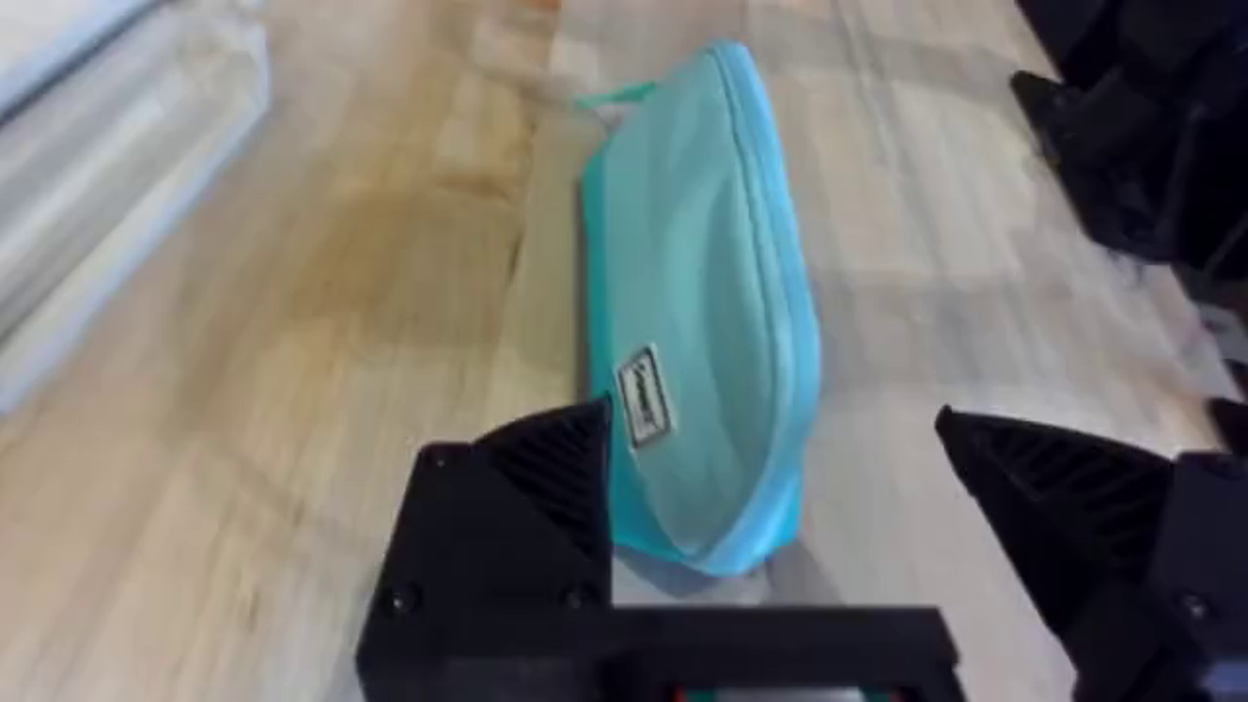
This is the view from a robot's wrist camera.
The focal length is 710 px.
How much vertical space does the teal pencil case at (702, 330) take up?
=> 10.7 cm
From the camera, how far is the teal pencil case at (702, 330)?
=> 22.2 cm
